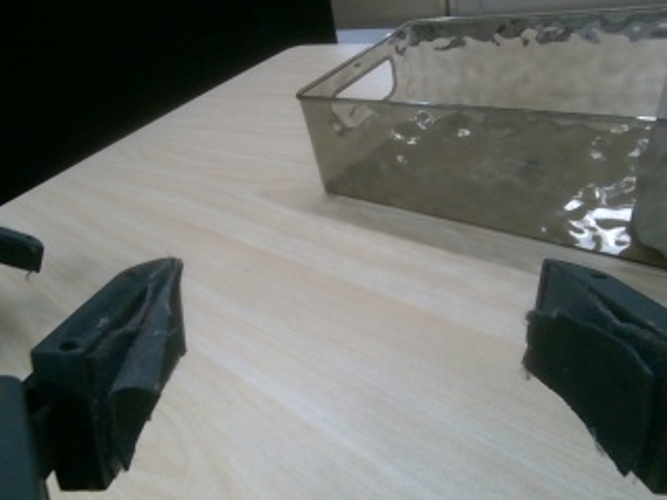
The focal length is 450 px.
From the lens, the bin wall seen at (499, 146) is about 22.8 cm away.
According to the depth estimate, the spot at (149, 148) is 49.8 cm from the camera.
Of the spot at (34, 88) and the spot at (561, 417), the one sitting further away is the spot at (34, 88).
